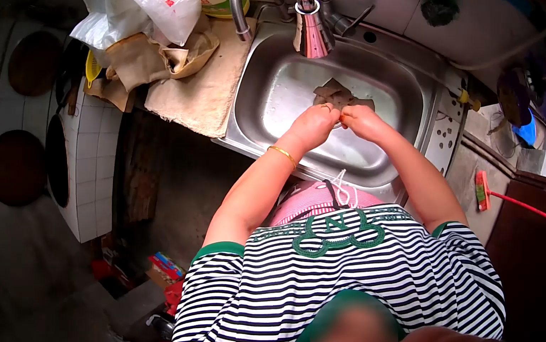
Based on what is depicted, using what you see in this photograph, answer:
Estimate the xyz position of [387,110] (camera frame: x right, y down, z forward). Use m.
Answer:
(0.347, -0.179, 0.584)

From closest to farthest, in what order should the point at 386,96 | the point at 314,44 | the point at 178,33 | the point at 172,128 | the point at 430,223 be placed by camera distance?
the point at 314,44, the point at 430,223, the point at 178,33, the point at 386,96, the point at 172,128

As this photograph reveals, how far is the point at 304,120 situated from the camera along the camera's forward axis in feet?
1.44

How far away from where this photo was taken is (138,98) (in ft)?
2.06

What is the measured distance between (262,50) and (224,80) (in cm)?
13.5

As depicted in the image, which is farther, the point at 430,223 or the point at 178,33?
the point at 178,33

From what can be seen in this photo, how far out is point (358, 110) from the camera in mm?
396

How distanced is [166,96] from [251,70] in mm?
275

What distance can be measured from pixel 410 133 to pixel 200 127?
1.845 ft

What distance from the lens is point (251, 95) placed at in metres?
0.59

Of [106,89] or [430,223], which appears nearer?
[430,223]

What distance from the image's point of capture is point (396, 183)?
47.2cm

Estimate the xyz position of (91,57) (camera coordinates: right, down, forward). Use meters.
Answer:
(-0.712, -0.449, 0.553)

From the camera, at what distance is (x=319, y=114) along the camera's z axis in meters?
0.43

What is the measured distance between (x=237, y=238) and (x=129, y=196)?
1.51m

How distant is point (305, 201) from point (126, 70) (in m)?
0.59

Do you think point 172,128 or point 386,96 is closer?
point 386,96

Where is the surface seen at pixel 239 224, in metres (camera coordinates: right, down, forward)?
(-0.049, 0.081, 0.322)

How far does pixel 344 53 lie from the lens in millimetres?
552

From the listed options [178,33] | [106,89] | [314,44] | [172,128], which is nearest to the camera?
[314,44]

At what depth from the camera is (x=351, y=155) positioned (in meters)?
0.64

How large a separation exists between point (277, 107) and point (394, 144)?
41.1 cm

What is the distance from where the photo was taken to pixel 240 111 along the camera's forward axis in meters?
0.57
